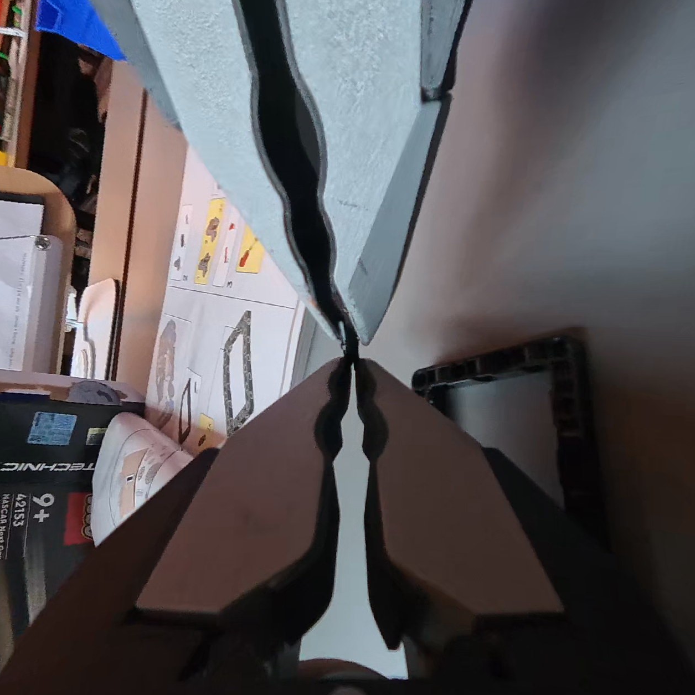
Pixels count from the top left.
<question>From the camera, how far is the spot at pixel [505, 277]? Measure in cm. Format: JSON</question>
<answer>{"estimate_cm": 14.6}</answer>
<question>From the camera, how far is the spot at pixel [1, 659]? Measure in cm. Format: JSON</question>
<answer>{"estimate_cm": 28.4}</answer>
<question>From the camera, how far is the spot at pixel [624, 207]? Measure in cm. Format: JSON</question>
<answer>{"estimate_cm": 12.4}</answer>
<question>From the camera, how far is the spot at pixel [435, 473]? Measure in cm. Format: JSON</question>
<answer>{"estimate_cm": 8.6}</answer>
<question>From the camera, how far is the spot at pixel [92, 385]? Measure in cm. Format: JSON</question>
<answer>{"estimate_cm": 34.1}</answer>
